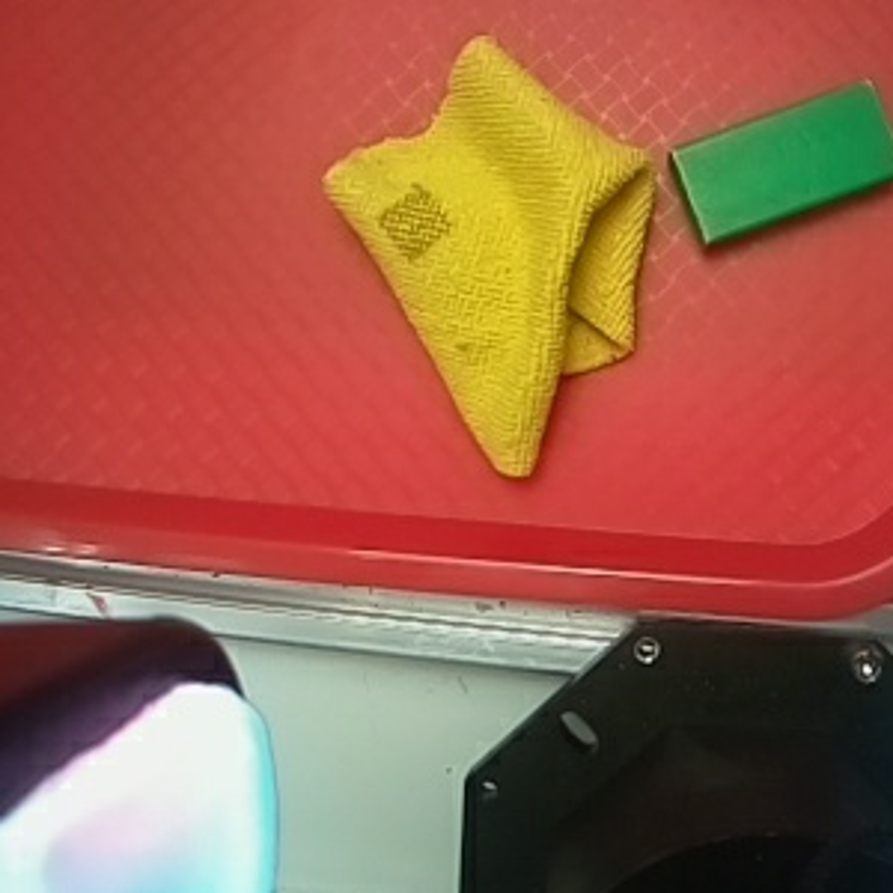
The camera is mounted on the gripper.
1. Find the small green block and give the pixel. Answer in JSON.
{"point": [790, 159]}
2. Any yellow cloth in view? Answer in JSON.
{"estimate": true}
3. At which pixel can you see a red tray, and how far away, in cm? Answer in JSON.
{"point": [46, 46], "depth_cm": 30.1}
